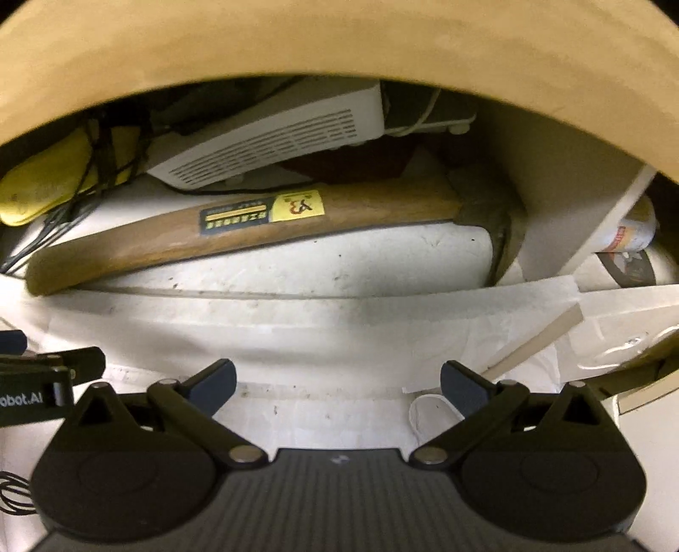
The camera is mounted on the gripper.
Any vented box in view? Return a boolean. true
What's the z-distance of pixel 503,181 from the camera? 17.6 centimetres
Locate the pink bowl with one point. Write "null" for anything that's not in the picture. null
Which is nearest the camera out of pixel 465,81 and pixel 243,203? pixel 465,81
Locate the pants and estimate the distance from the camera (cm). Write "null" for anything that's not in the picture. null
